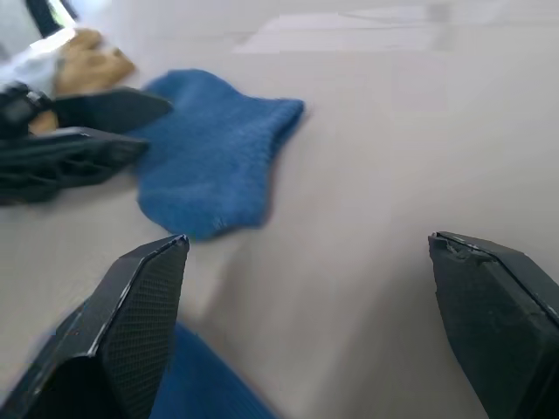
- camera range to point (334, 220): 12.2 cm.
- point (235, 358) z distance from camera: 10.3 cm.
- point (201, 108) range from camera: 20.4 cm.
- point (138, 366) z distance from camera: 6.6 cm.
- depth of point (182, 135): 19.2 cm.
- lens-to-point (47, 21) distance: 84.9 cm.
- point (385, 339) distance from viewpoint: 9.1 cm.
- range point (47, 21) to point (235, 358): 107.3 cm.
